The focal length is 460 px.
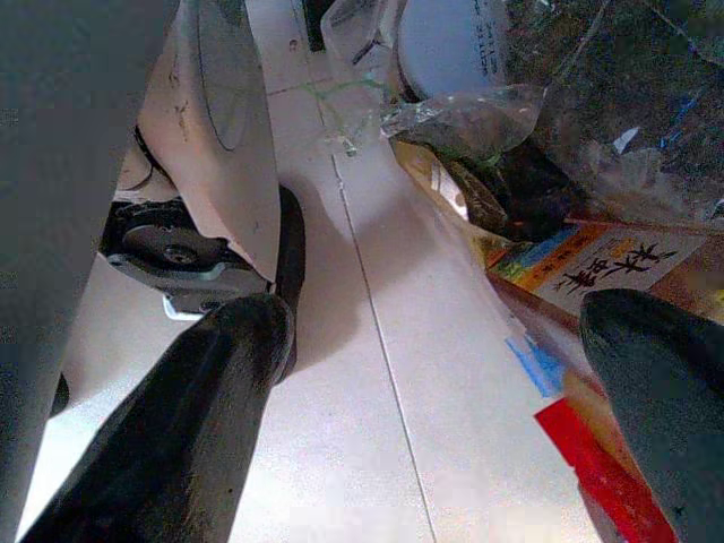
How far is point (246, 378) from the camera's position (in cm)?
7.9

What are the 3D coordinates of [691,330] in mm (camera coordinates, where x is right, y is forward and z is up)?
(54, 75, -11)

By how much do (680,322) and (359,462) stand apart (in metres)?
0.53

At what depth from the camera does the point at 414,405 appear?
55.3cm

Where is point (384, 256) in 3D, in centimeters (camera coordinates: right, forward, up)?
(2.6, 56.8, 1.2)

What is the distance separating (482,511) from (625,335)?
0.56 meters

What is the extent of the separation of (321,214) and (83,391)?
0.36m

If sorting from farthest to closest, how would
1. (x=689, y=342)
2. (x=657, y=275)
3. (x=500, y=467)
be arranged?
(x=500, y=467), (x=657, y=275), (x=689, y=342)

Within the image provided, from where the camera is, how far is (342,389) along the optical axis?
55.6 centimetres

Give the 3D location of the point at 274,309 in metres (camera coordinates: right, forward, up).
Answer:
(-0.018, 0.096, -0.009)

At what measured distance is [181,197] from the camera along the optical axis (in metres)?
0.20

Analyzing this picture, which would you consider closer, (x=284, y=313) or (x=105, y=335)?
(x=284, y=313)

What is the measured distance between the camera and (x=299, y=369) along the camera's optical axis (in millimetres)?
562

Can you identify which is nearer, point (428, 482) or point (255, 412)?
point (255, 412)

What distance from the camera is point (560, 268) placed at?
220mm

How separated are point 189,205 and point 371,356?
398mm

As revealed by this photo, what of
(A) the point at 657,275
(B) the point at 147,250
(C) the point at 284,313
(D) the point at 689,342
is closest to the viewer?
(D) the point at 689,342

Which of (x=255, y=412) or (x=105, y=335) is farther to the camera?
(x=105, y=335)

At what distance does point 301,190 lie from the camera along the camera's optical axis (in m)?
0.57

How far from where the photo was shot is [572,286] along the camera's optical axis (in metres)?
0.20

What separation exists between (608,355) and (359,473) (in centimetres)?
52.0

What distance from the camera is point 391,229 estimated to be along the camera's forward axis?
565 mm

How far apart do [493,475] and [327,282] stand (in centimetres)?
30.8
